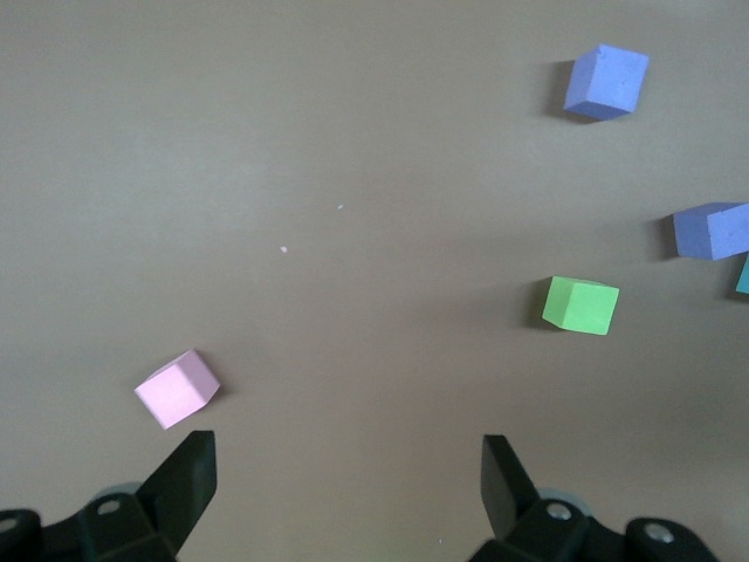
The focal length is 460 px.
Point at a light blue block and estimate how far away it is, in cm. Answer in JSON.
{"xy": [606, 76], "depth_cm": 50.6}
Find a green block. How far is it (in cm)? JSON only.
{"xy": [581, 305], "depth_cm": 55.1}
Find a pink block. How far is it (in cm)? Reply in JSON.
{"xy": [183, 385], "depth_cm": 54.1}
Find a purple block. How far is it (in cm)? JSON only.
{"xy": [714, 228], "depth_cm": 54.4}
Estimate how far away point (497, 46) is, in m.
0.551
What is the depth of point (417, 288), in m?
0.597
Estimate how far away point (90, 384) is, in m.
0.592
